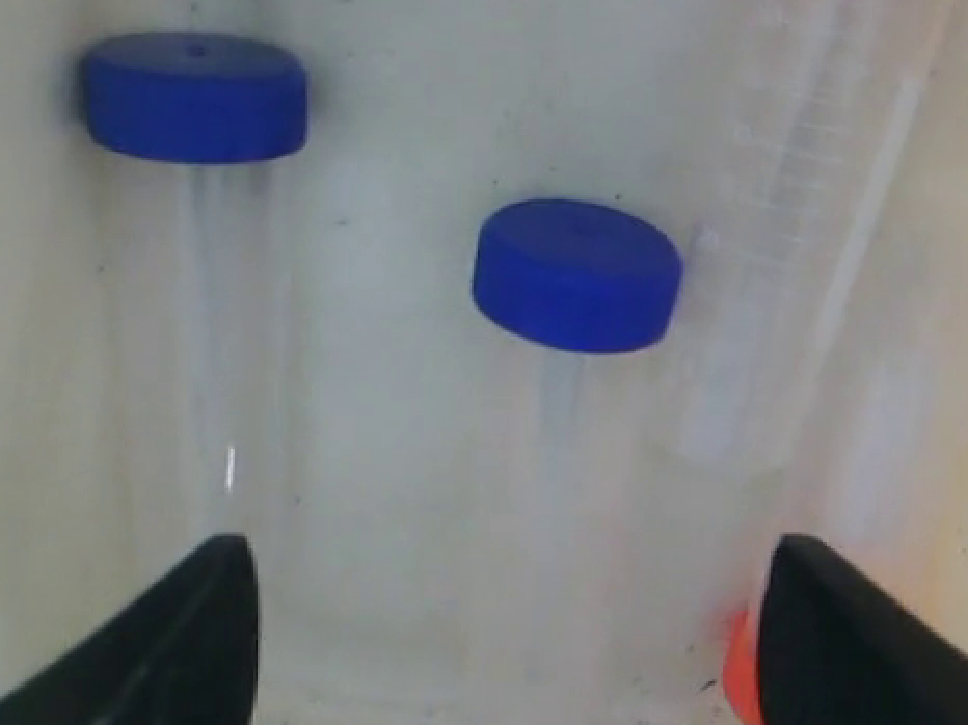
Is the blue cap at (576, 277) small enough across to fit a 0.02 m opening? (Y/N)
N
